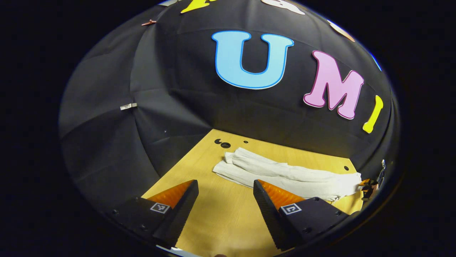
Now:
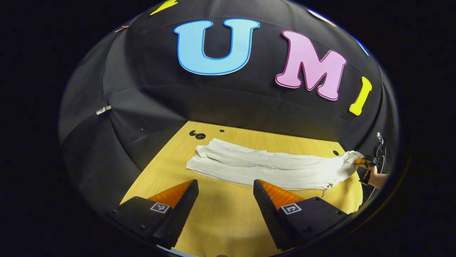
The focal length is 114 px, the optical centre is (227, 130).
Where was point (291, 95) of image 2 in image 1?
[315, 114]
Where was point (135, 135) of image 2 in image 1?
[157, 136]
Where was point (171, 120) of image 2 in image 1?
[196, 126]
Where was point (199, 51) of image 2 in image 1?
[237, 63]
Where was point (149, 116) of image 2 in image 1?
[174, 119]
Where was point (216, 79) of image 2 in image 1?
[249, 92]
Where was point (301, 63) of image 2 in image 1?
[326, 83]
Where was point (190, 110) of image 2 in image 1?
[216, 118]
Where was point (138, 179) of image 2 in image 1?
[161, 180]
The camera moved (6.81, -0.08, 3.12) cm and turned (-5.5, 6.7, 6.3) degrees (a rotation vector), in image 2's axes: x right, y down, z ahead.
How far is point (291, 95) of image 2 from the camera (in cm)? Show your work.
Match in image 1: (315, 114)
Lens distortion: too large to triangulate
Depth by eye: about 41.6 cm
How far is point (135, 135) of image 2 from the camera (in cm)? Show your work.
Match in image 1: (157, 136)
Lens distortion: too large to triangulate
Depth by eye: about 56.8 cm
